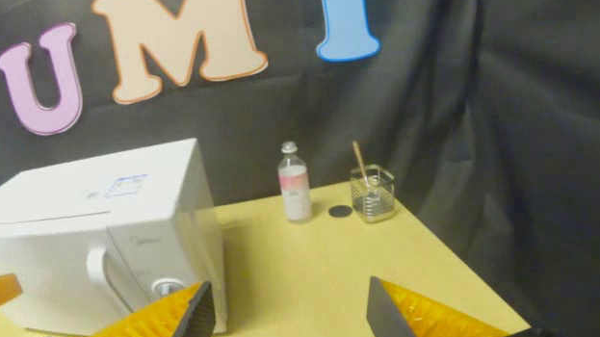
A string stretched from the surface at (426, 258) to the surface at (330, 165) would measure 38 cm.
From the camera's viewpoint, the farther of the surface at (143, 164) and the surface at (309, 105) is the surface at (309, 105).
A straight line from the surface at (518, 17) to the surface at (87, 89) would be 111 cm long.
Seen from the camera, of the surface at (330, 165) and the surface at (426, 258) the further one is the surface at (330, 165).
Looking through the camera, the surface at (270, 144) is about 74 cm away.
